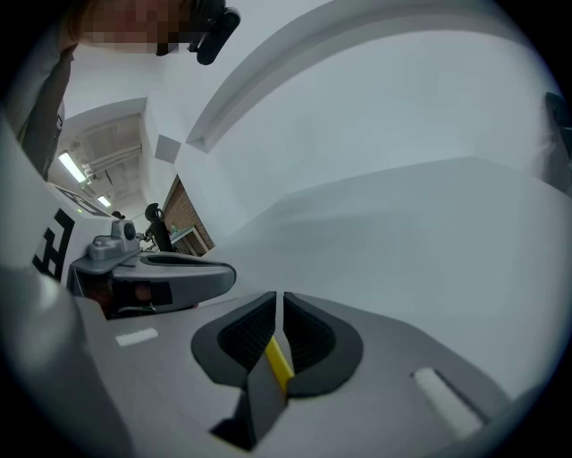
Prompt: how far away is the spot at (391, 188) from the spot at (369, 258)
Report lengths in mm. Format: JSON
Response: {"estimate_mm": 272}

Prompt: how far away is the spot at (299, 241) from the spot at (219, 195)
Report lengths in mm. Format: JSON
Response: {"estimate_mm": 987}

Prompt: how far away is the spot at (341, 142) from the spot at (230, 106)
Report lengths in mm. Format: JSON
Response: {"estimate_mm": 710}

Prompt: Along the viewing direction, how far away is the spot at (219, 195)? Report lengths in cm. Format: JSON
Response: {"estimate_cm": 103.0}

